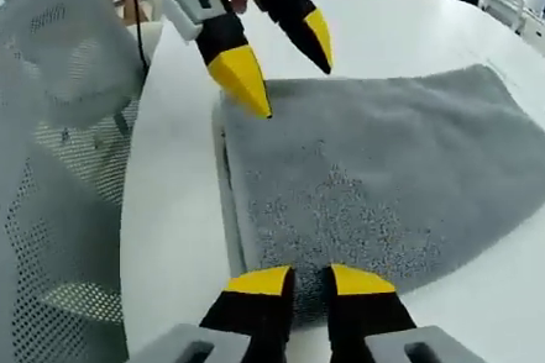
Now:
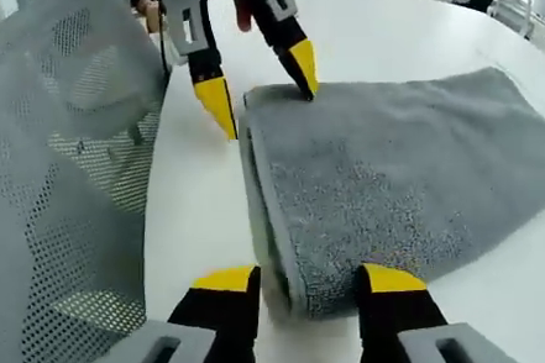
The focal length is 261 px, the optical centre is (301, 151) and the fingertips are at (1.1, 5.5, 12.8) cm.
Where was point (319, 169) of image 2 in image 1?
[293, 174]
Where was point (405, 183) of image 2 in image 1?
[382, 191]
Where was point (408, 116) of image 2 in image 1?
[388, 117]
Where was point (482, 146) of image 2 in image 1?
[466, 149]
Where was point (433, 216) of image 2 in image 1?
[408, 228]
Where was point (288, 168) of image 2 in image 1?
[261, 172]
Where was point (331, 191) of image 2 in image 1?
[305, 198]
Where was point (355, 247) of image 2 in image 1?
[326, 258]
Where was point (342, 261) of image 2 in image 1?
[311, 273]
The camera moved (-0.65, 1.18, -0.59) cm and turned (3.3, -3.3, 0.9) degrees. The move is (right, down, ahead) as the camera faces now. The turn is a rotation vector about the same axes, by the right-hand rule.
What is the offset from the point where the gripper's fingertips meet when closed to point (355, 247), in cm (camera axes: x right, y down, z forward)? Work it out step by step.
In image 1: (326, 258)
Lens distortion: small
Without the rotation = (326, 258) rotated by (-3.3, 3.3, -0.9) degrees = (344, 276)
Shift in y = 276 - 247 = 29 px
Pixels from centre = 276 - 151 = 125 px
Depth = (focal length · move down - pixels from centre · move ahead) / shift = (261 · 1.18 - 125 · (-0.59)) / 29 = (307.98 - (-73.75)) / 29 = 381.73 / 29 = 13.2 cm
Right of the camera ≈ 2.9 cm
Down from the camera ≈ 5.2 cm
From the fingertips = (right, down, depth) - fingertips = (2.9, 5.2, 13.2) - (1.1, 5.5, 12.8) = (1.8, -0.3, 0.4) cm
Would the fingertips close on that exact spot? yes
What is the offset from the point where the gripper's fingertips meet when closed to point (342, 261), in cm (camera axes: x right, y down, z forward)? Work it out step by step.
In image 1: (311, 273)
Lens distortion: small
Without the rotation = (311, 273) rotated by (-3.3, 3.3, -0.9) degrees = (329, 292)
Shift in y = 292 - 261 = 31 px
Pixels from centre = 292 - 151 = 141 px
Depth = (focal length · move down - pixels from centre · move ahead) / shift = (261 · 1.18 - 141 · (-0.59)) / 31 = (307.98 - (-83.19)) / 31 = 391.17 / 31 = 12.6 cm
Right of the camera ≈ 2.1 cm
Down from the camera ≈ 5.7 cm
From the fingertips = (right, down, depth) - fingertips = (2.1, 5.7, 12.6) - (1.1, 5.5, 12.8) = (1.0, 0.2, -0.2) cm
Would the fingertips close on that exact spot? yes
